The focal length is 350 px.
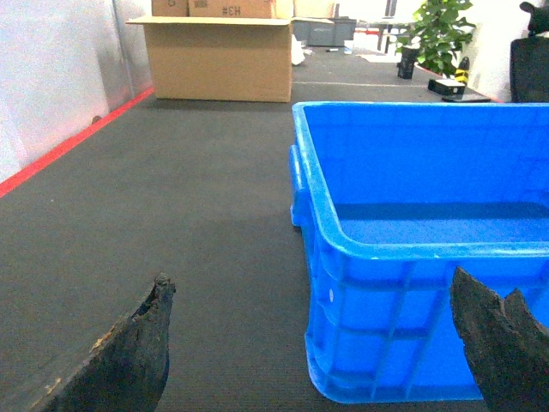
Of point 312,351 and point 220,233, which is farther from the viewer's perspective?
point 220,233

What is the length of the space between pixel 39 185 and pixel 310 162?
0.562 m

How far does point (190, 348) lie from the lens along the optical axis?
1.093 feet

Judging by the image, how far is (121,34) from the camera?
1098 mm

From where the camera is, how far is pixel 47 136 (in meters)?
0.776

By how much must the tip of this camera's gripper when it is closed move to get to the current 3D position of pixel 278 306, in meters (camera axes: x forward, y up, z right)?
(0.279, -0.080, -0.014)

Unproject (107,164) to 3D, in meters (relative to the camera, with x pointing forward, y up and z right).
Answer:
(0.703, 0.100, -0.359)

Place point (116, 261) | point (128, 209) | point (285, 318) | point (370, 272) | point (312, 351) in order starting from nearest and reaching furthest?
point (370, 272) → point (312, 351) → point (285, 318) → point (116, 261) → point (128, 209)

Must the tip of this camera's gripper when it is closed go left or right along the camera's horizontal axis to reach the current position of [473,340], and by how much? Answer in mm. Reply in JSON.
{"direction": "right", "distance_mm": 41}

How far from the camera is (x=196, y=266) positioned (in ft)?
1.421

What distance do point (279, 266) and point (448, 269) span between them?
25.4 cm

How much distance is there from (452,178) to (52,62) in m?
0.882

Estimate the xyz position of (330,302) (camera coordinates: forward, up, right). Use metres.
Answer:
(0.250, -0.065, 0.034)

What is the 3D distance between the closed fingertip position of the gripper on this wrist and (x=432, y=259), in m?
0.123

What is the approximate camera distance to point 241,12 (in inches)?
40.32

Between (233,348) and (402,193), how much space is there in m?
0.351

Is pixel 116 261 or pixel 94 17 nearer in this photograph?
pixel 116 261

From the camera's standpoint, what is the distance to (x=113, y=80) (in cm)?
105.3

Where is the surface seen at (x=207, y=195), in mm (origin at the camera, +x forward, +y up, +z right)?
(596, 31, -131)

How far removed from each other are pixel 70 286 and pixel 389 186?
450mm

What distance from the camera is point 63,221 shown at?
1.699 feet

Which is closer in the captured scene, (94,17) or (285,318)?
(285,318)

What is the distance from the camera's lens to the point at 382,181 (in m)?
0.526

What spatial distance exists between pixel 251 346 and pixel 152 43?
103.7 cm

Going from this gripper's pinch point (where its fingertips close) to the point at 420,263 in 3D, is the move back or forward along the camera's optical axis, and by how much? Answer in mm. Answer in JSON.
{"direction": "forward", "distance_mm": 104}

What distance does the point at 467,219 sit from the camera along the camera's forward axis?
51.7cm

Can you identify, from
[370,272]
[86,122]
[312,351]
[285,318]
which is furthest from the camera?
[86,122]
